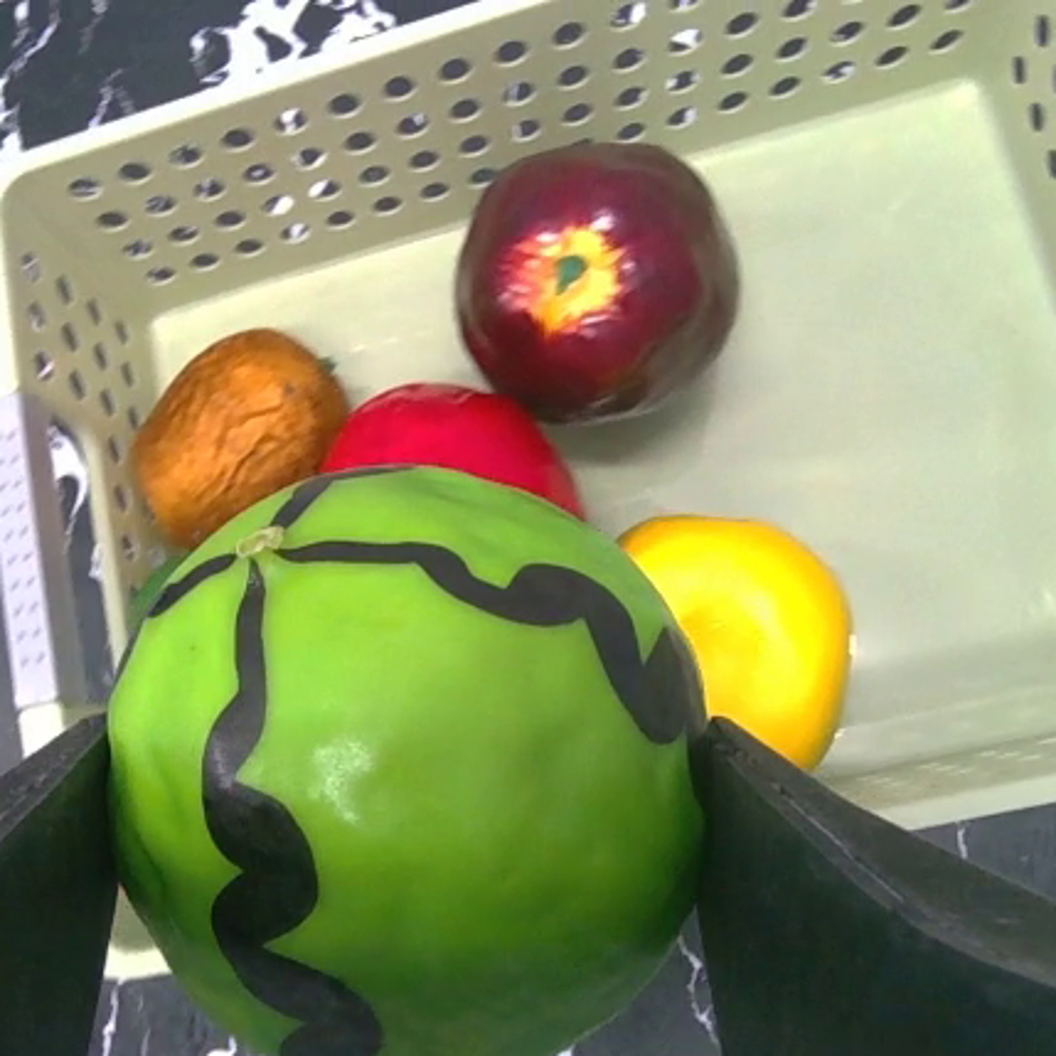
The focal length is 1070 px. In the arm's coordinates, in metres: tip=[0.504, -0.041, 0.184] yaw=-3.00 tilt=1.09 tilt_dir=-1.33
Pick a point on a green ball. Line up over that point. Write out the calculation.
Green ball: at (402, 776)
Where the gripper would land: (411, 738)
Offset right in the image ≈ 0.007 m
Offset up in the image ≈ -0.007 m
Image right, in the arm's axes = (cos(yaw), sin(yaw)) = (cos(-3.00), sin(-3.00)) = (-0.990, -0.141)
Image up, in the arm's axes = (-sin(yaw), cos(yaw)) = (0.141, -0.990)
Move = offset right × image right + offset up × image up = 0.007 × (-0.990, -0.141) + (-0.007) × (0.141, -0.990) = (-0.008, 0.006) m
New position = tip + move = (0.504, -0.041) + (-0.008, 0.006) = (0.496, -0.035) m
Distance to move = √((-0.008)² + 0.006²) = 0.010 m
Lined up already (within 0.02 m)? 0.010 < 0.02, so yes
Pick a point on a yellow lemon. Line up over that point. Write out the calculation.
Yellow lemon: at (749, 628)
Where the gripper would land: (411, 738)
Offset right in the image ≈ 0.059 m
Offset up in the image ≈ 0.032 m
Image right, in the arm's axes = (cos(yaw), sin(yaw)) = (cos(-3.00), sin(-3.00)) = (-0.990, -0.141)
Image up, in the arm's axes = (-sin(yaw), cos(yaw)) = (0.141, -0.990)
Move = offset right × image right + offset up × image up = 0.059 × (-0.990, -0.141) + 0.032 × (0.141, -0.990) = (-0.054, -0.040) m
New position = tip + move = (0.504, -0.041) + (-0.054, -0.040) = (0.450, -0.081) m
Distance to move = √((-0.054)² + (-0.040)²) = 0.067 m
Lined up already (within 0.02 m)? 0.067 ≥ 0.02, so no
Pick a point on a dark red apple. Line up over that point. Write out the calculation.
Dark red apple: at (592, 276)
Where the gripper would land: (411, 738)
Offset right in the image ≈ 0.027 m
Offset up in the image ≈ 0.109 m
Image right, in the arm's axes = (cos(yaw), sin(yaw)) = (cos(-3.00), sin(-3.00)) = (-0.990, -0.141)
Image up, in the arm's axes = (-sin(yaw), cos(yaw)) = (0.141, -0.990)
Move = offset right × image right + offset up × image up = 0.027 × (-0.990, -0.141) + 0.109 × (0.141, -0.990) = (-0.011, -0.112) m
New position = tip + move = (0.504, -0.041) + (-0.011, -0.112) = (0.493, -0.153) m
Distance to move = √((-0.011)² + (-0.112)²) = 0.113 m
Lined up already (within 0.02 m)? 0.113 ≥ 0.02, so no
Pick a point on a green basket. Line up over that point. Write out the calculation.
Green basket: at (953, 739)
Where the gripper would land: (411, 738)
Offset right in the image ≈ 0.115 m
Offset up in the image ≈ 0.008 m
Image right, in the arm's axes = (cos(yaw), sin(yaw)) = (cos(-3.00), sin(-3.00)) = (-0.990, -0.141)
Image up, in the arm's axes = (-sin(yaw), cos(yaw)) = (0.141, -0.990)
Move = offset right × image right + offset up × image up = 0.115 × (-0.990, -0.141) + 0.008 × (0.141, -0.990) = (-0.113, -0.024) m
New position = tip + move = (0.504, -0.041) + (-0.113, -0.024) = (0.391, -0.065) m
Distance to move = √((-0.113)² + (-0.024)²) = 0.116 m
Lined up already (within 0.02 m)? 0.116 ≥ 0.02, so no
